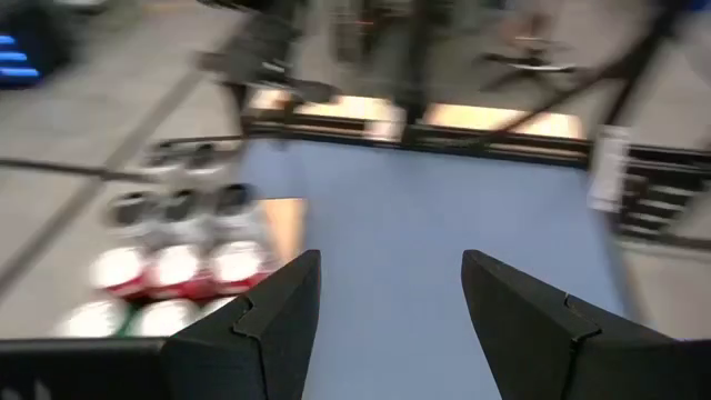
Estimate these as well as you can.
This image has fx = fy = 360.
Operator: Discarding the one that sits lower in the picture, which of the silver can @ (x=131, y=212) or the red can @ (x=176, y=277) is kept?
Robot: the silver can
Operator: If pixel rows were numbered from the bottom of the photo upward, which of the red can @ (x=176, y=277) or the silver can @ (x=131, y=212) would sit on a higher-numbered row?
Robot: the silver can
